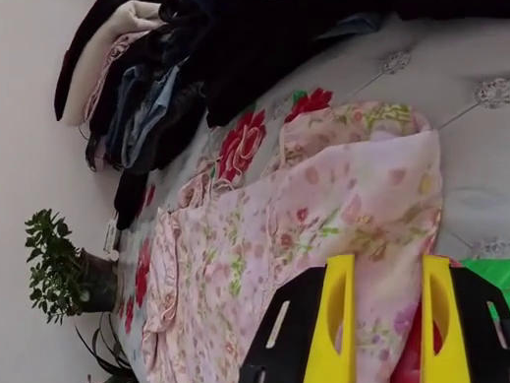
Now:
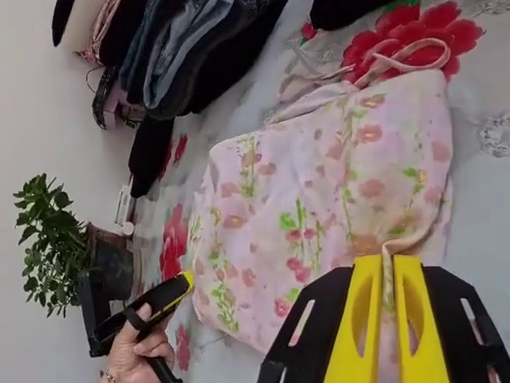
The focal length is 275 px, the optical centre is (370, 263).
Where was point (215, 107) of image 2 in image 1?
[171, 167]
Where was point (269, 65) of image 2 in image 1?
[198, 142]
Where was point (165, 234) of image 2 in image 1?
[139, 260]
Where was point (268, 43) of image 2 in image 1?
[200, 124]
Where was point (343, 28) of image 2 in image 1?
[226, 124]
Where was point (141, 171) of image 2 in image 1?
[123, 210]
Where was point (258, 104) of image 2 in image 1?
[189, 173]
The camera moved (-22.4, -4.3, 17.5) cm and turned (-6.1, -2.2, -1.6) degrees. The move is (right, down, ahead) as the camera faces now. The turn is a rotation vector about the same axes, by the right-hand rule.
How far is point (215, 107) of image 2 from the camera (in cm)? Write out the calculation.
In image 1: (171, 167)
Lens distortion: too large to triangulate
Depth ≈ 45.6 cm
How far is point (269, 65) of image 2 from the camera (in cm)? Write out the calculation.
In image 1: (198, 142)
Lens distortion: too large to triangulate
Depth ≈ 35.2 cm
